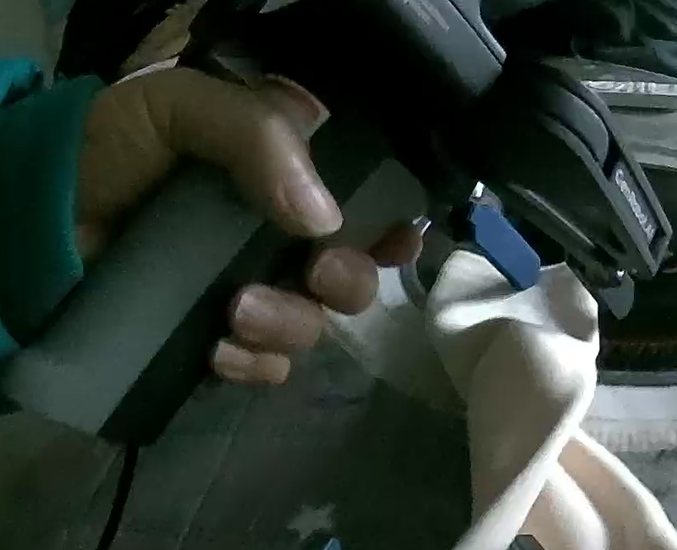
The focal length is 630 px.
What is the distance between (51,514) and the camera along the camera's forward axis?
224 millimetres

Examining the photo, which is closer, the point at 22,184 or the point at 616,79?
the point at 22,184

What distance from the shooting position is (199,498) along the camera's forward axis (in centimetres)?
21.4

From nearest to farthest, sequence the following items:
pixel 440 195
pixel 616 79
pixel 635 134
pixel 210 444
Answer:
1. pixel 440 195
2. pixel 210 444
3. pixel 635 134
4. pixel 616 79

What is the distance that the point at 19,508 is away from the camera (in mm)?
230

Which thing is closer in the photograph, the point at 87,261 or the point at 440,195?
the point at 87,261

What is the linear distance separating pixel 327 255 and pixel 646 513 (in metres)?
0.113

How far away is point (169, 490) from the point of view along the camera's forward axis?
8.73 inches

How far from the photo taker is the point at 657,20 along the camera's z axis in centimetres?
66.8

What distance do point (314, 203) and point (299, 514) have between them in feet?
0.364

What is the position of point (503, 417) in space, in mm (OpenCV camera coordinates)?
(50, 43, 183)

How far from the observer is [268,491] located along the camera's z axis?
21.1cm

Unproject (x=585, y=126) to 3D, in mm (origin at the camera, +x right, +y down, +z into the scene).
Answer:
(61, -40, 148)

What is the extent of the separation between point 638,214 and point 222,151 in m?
0.113

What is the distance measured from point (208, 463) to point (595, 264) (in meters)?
0.158

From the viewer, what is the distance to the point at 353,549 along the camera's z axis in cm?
18.2

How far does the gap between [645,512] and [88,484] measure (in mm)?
209

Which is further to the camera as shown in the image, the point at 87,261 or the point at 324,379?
the point at 324,379

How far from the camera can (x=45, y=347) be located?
0.432ft

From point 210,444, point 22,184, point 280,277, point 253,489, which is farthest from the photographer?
point 210,444

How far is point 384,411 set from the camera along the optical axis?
0.766 ft

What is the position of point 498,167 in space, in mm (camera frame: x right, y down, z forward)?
(42, -30, 164)

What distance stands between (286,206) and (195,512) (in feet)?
0.412
